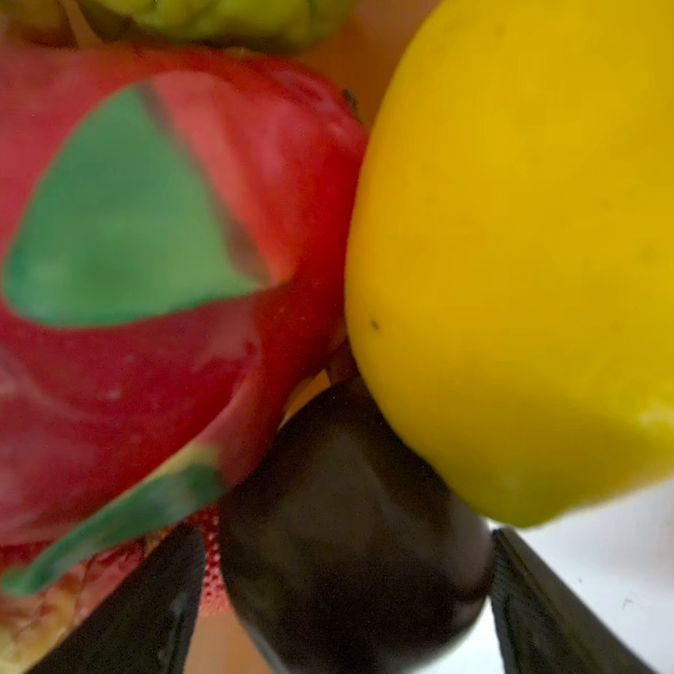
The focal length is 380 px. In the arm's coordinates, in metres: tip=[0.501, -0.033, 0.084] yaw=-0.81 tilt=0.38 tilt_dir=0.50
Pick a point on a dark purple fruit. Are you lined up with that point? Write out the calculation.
Dark purple fruit: pixel (351, 526)
Going straight down, the gripper lands at: (343, 554)
Error right in the picture: about -0.002 m
Error up in the picture: about 0.024 m
Picture right, in the arm's axes = (cos(yaw), sin(yaw)) = (cos(-0.81), sin(-0.81)) = (0.689, -0.724)
Picture up, in the arm's axes = (-sin(yaw), cos(yaw)) = (0.724, 0.689)
Move = error right * picture right + error up * picture up = -0.002 * (0.689, -0.724) + 0.024 * (0.724, 0.689) = (0.016, 0.018) m
Target = tip + move = (0.501, -0.033) + (0.016, 0.018) = (0.517, -0.015) m
Distance to move = sqrt(0.016^2 + 0.018^2) = 0.024 m
Lined up (within 0.02 m)? 0.024 >= 0.02, so no
